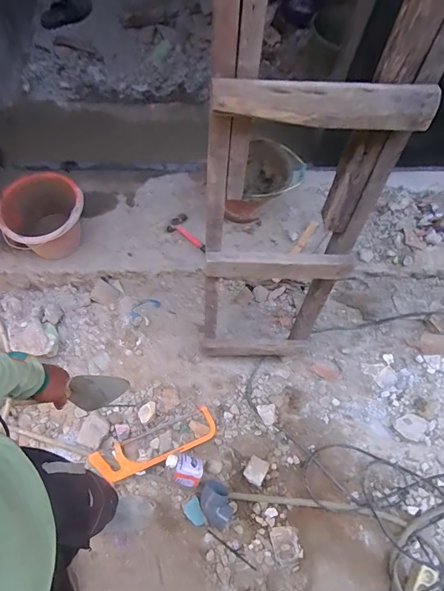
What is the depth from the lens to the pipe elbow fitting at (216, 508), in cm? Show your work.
Edges: (208, 479), (222, 530)
True size parallel to the image plane: about 17.0 cm
Size in pixels = sqrt((222 - 208)^2 + (530 - 479)^2) = 53 px
Focal length: about 390 px
Distance from the camera = focal length * true size / size in pixels = 390 * 17.0 / 53 = 125.1 cm
